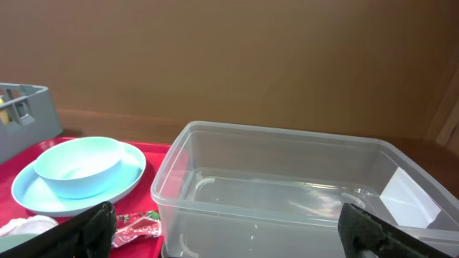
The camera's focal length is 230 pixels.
Q: Would you say the light blue plate near 34,196 or the red tray near 138,203 is closer to the gripper's fingertips?
(A) the light blue plate
(B) the red tray
A: (B)
Q: If we drive the gripper forward 20 cm, do the fingertips go past the point where they'd be even with the pale blue bowl near 79,165?
(A) Yes
(B) No
A: (B)
Q: Is it left or right that the pale blue bowl near 79,165 needs to move in order to be horizontally centred in the image?
(A) right
(B) left
A: (A)
